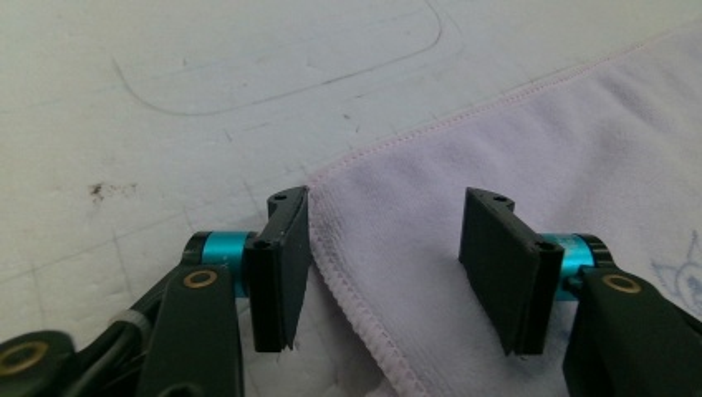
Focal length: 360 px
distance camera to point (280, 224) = 2.9 inches
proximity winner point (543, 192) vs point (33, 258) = point (33, 258)
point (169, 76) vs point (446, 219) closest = point (446, 219)
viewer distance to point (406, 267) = 3.7 inches
